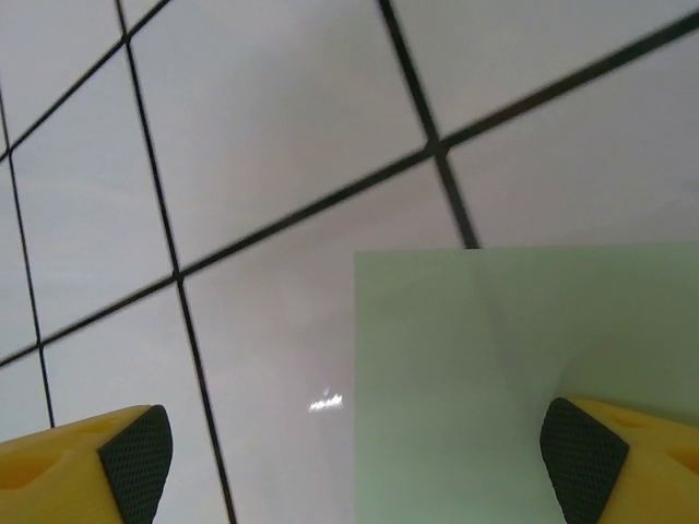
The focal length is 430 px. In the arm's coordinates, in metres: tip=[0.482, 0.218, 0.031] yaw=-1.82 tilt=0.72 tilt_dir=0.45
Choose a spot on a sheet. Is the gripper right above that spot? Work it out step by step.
Sheet: pixel (496, 371)
Where the gripper would land: (397, 404)
Gap right in the image ≈ 0.025 m
Gap up in the image ≈ 0.011 m
Image right, in the arm's axes = (cos(yaw), sin(yaw)) = (cos(-1.82), sin(-1.82)) = (-0.247, -0.969)
Image up, in the arm's axes = (-sin(yaw), cos(yaw)) = (0.969, -0.247)
Move = gap right * image right + gap up * image up = 0.025 * (-0.247, -0.969) + 0.011 * (0.969, -0.247) = (0.004, -0.027) m
New position = tip + move = (0.482, 0.218) + (0.004, -0.027) = (0.486, 0.191) m
Distance to move = sqrt(0.004^2 + (-0.027)^2) = 0.027 m
Lined up (within 0.02 m)? 0.027 >= 0.02, so no
